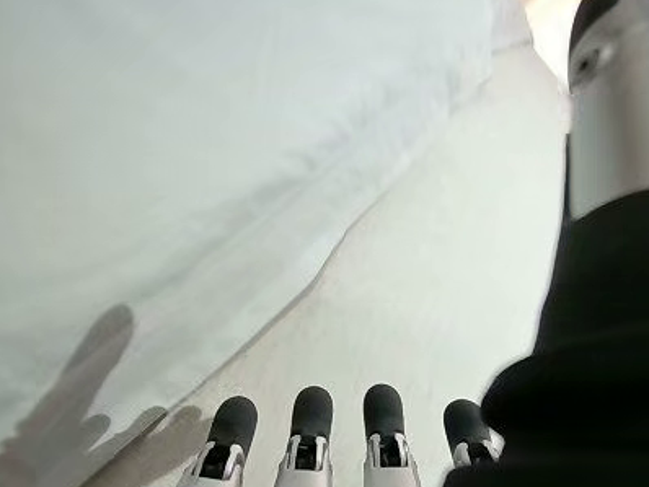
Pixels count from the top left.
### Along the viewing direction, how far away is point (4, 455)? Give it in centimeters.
~23.0cm

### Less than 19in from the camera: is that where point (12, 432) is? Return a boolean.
true

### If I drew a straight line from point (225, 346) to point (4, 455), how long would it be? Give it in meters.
~0.109m

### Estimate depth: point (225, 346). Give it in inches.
~10.1in

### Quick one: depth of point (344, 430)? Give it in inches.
~10.4in

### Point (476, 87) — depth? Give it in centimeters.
~49.3cm

